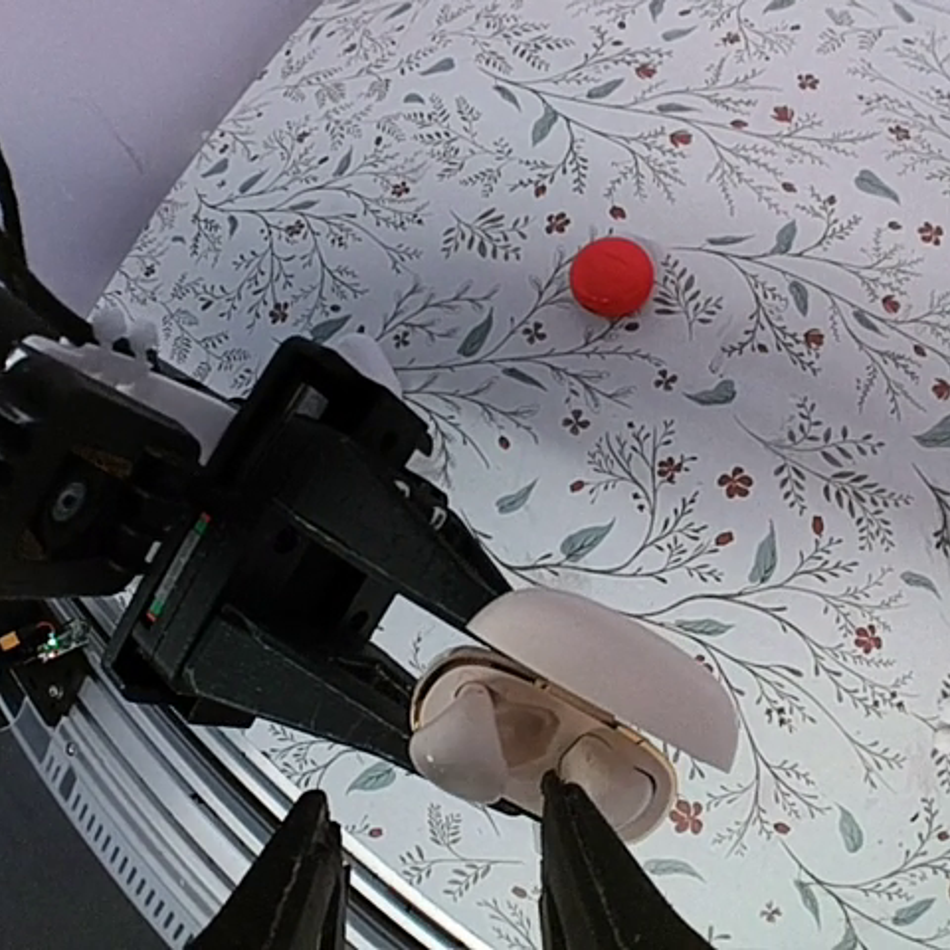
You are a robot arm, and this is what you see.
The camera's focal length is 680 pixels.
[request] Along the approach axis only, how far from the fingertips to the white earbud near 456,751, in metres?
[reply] 0.012
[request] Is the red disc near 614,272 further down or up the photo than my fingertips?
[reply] up
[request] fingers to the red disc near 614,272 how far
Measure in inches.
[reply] 12.8
